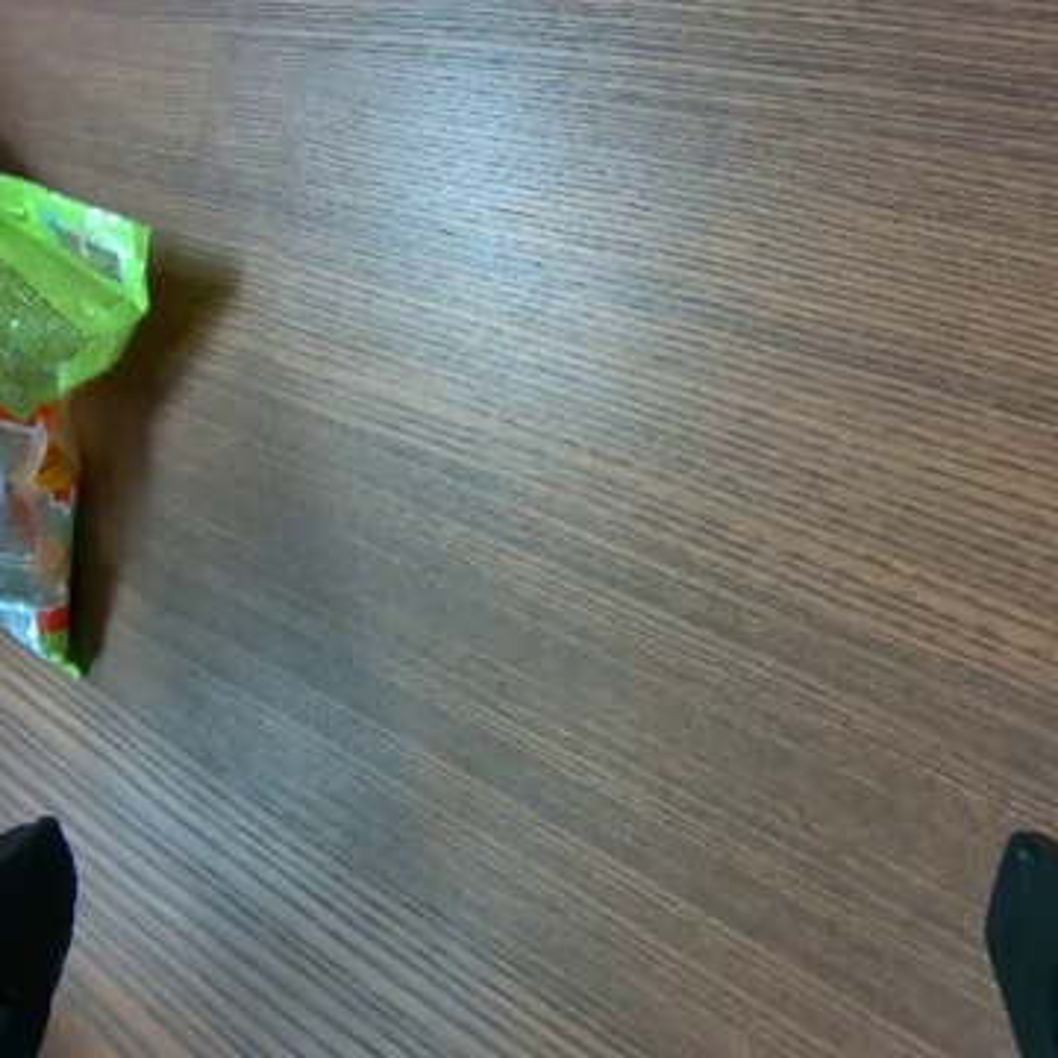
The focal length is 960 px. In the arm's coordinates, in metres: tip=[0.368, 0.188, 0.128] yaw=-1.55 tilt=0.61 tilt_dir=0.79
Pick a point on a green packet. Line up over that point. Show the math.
Green packet: pixel (16, 265)
Spot straight below the gripper: (796, 676)
Error right in the picture ≈ -0.231 m
Error up in the picture ≈ 0.113 m
Picture right, in the arm's axes = (cos(yaw), sin(yaw)) = (cos(-1.55), sin(-1.55)) = (0.021, -1.000)
Picture up, in the arm's axes = (-sin(yaw), cos(yaw)) = (1.000, 0.021)
Move = error right × picture right + error up × picture up = -0.231 × (0.021, -1.000) + 0.113 × (1.000, 0.021) = (0.108, 0.233) m
Goal = tip + move = (0.368, 0.188) + (0.108, 0.233) = (0.476, 0.421) m
Distance to move = √(0.108² + 0.233²) = 0.257 m
Already lined up (within 0.02 m)? 0.257 ≥ 0.02, so no
